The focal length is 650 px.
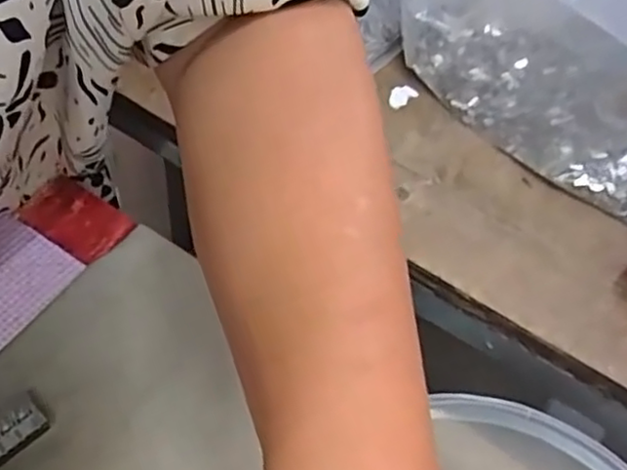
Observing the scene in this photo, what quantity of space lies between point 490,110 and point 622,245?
0.318 feet

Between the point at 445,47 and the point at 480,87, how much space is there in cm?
3.4

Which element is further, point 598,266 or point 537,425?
point 598,266

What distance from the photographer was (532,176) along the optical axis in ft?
1.220

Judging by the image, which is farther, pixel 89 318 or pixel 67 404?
pixel 89 318

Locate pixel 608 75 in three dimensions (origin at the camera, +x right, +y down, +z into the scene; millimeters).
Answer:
(161, -89, 398)

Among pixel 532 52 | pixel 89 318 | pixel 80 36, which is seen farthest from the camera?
pixel 532 52

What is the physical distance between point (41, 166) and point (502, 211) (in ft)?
0.807

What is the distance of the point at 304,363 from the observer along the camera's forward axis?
154mm

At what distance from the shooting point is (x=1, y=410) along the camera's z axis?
25.9 centimetres

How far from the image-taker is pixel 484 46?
1.312 ft

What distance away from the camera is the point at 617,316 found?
13.27 inches

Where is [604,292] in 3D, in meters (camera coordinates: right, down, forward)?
(0.137, 0.028, 0.342)

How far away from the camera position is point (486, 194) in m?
0.364

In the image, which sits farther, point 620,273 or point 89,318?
point 620,273

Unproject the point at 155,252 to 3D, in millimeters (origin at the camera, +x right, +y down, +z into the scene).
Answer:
(-84, 9, 336)

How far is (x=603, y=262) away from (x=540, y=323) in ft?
0.173

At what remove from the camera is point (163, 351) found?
0.300 metres

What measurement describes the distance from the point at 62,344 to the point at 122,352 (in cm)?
2.8

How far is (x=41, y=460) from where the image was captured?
0.260 metres

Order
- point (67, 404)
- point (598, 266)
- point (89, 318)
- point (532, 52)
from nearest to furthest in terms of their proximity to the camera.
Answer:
point (67, 404)
point (89, 318)
point (598, 266)
point (532, 52)

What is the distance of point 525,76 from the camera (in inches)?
15.49

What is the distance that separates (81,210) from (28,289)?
0.194ft
